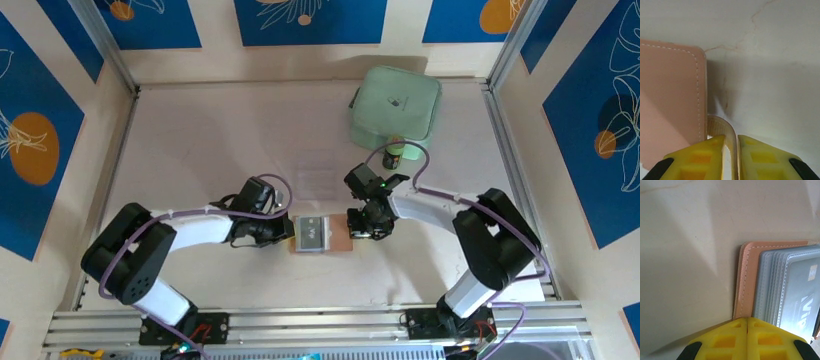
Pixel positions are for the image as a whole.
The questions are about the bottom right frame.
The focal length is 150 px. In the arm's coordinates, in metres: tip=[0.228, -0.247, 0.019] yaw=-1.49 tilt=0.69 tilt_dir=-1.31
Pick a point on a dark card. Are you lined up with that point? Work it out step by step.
Dark card: at (801, 293)
Spot straight below the gripper: (744, 322)
Error right in the picture ≈ 0.036 m
Error up in the picture ≈ 0.017 m
Picture right, in the arm's axes = (cos(yaw), sin(yaw)) = (cos(-1.49), sin(-1.49)) = (0.081, -0.997)
Picture up, in the arm's axes = (-sin(yaw), cos(yaw)) = (0.997, 0.081)
Move = error right × picture right + error up × picture up = 0.036 × (0.081, -0.997) + 0.017 × (0.997, 0.081) = (0.020, -0.035) m
Target = tip + move = (0.228, -0.247) + (0.020, -0.035) = (0.248, -0.282) m
Length of the move = √(0.020² + (-0.035)²) = 0.040 m
Lined up (within 0.02 m)? 0.040 ≥ 0.02, so no
